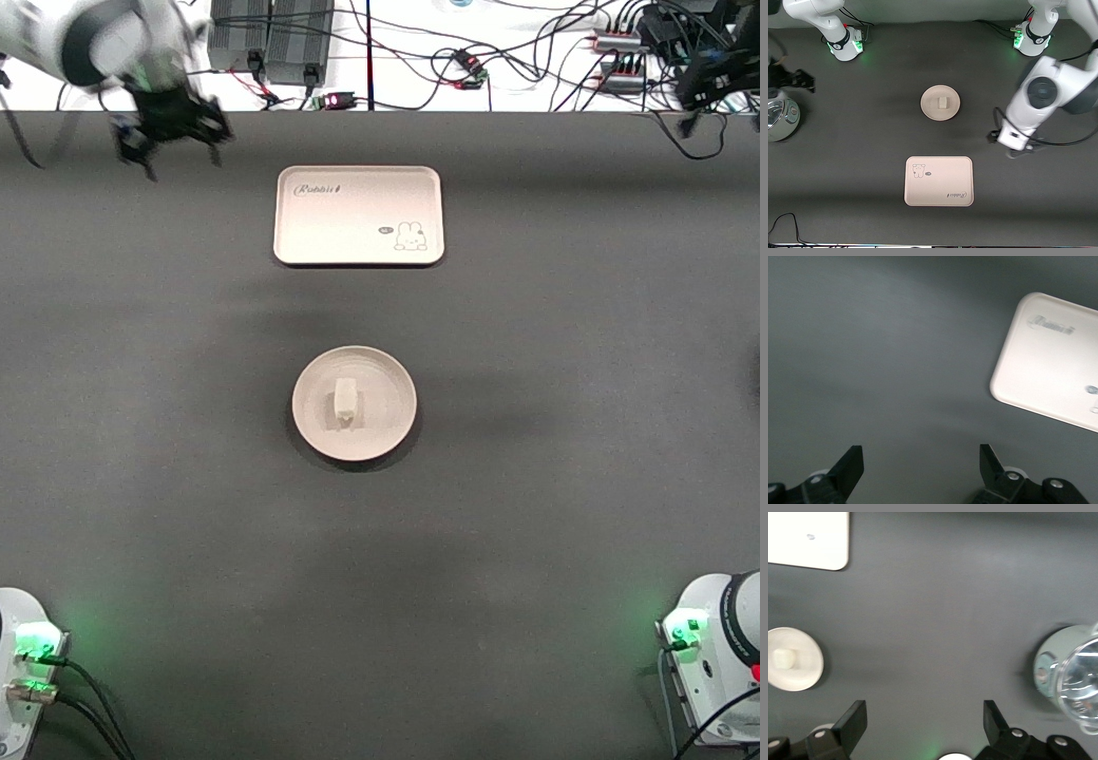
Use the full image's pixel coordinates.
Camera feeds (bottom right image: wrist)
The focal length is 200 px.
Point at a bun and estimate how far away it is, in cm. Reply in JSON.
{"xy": [783, 658], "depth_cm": 56.1}
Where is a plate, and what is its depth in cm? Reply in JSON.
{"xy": [808, 674], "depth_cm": 61.1}
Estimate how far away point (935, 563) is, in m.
0.548
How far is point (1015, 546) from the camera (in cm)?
53.8
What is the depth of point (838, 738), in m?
0.112
